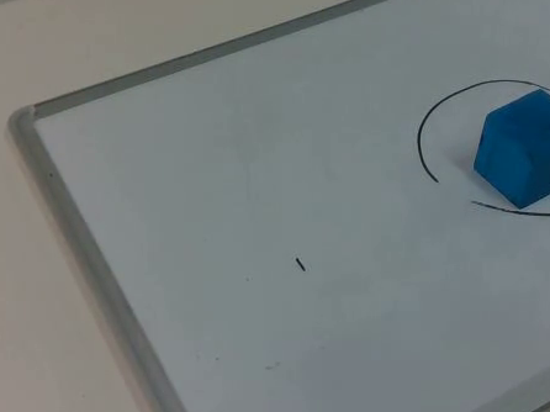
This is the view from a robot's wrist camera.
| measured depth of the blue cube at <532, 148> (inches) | 18.6 |
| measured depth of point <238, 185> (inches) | 20.9 |
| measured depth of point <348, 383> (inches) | 16.5 |
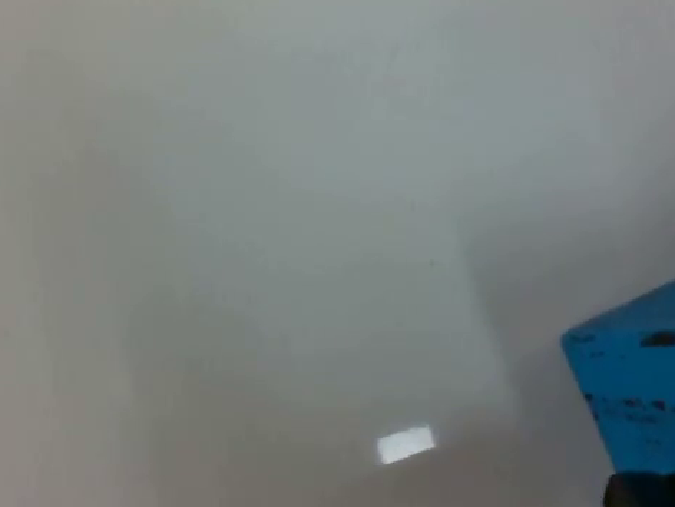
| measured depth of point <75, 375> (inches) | 5.3 |
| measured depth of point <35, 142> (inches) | 5.5 |
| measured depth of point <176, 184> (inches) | 5.7 |
